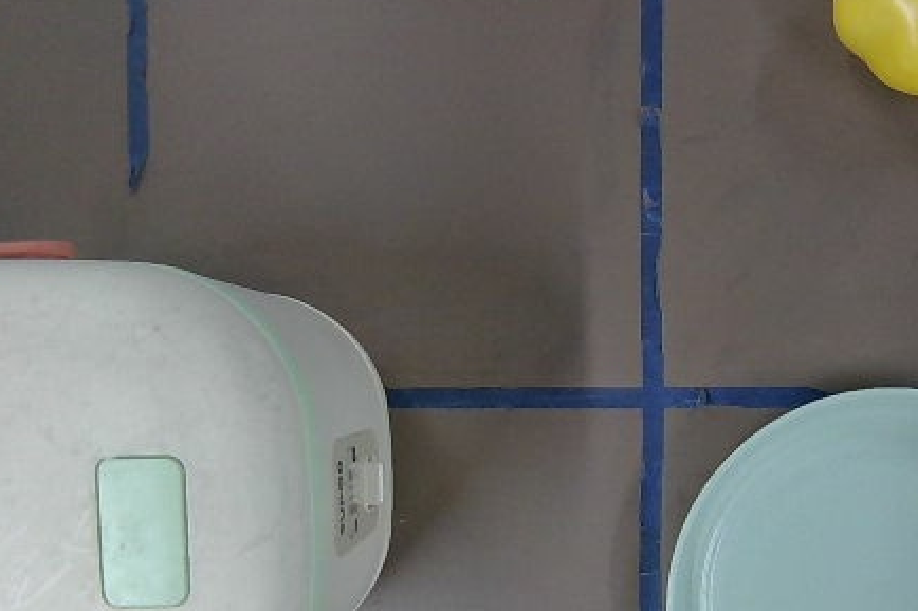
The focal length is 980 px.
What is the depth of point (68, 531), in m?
0.290
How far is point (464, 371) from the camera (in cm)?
46.8
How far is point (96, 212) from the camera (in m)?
0.468
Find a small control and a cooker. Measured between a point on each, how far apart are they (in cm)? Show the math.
Small control: at (358, 495), depth: about 37.9 cm
Cooker: at (102, 531), depth: about 29.0 cm
Difference in the image plane: about 5.4 cm
Depth difference = 37.9 - 29.0 = 8.9 cm
Distance = sqrt(difference in the image plane^2 + depth difference^2) = sqrt(5.4^2 + 8.9^2) = 10.4 cm
